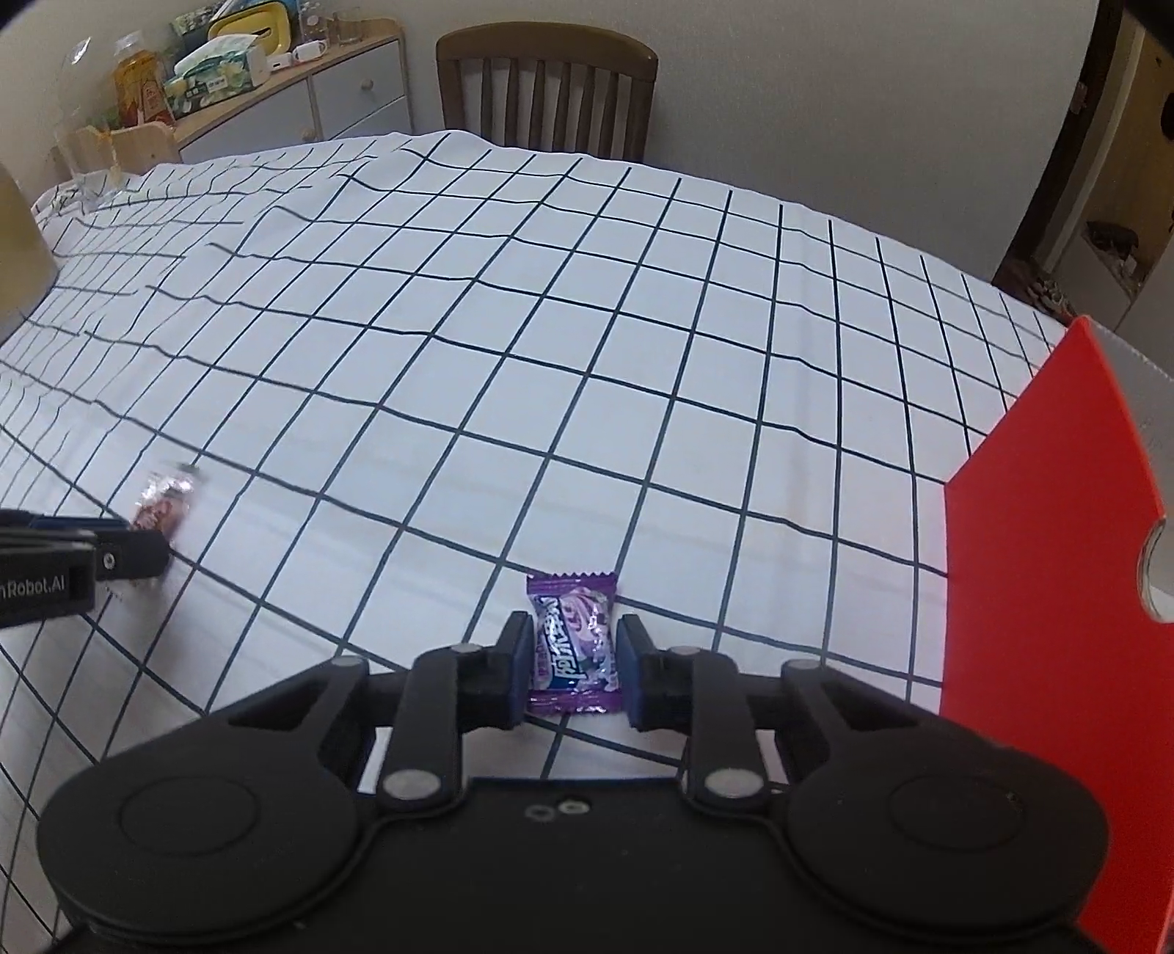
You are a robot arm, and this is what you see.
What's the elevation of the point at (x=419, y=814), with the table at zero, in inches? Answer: 4.1
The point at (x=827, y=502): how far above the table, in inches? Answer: 0.0
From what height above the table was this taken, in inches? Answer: 6.6
